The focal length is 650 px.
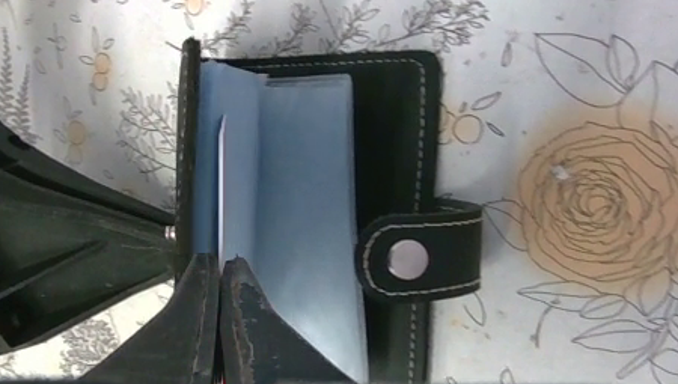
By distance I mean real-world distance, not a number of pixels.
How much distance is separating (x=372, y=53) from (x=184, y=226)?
0.077m

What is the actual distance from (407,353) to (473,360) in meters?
0.018

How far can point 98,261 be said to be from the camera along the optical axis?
225mm

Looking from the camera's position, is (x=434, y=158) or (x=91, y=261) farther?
(x=91, y=261)

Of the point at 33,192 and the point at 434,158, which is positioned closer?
the point at 434,158

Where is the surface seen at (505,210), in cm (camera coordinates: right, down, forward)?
(4.3, 0.5, 18.5)

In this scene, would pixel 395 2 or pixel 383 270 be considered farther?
pixel 395 2

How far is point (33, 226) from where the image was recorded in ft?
0.705

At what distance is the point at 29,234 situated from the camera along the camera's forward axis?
21.6cm

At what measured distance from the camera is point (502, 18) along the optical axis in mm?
179

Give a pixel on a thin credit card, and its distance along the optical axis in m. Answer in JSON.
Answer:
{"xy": [222, 173], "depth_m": 0.160}

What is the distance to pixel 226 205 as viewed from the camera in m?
0.162

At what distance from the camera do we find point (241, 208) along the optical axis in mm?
170

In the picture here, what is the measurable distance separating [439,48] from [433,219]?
0.056m

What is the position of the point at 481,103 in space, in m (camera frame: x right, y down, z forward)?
(0.037, -0.024, 0.184)

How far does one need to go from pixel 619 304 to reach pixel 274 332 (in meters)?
0.109

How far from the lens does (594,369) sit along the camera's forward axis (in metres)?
0.178

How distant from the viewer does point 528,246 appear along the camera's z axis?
0.599ft
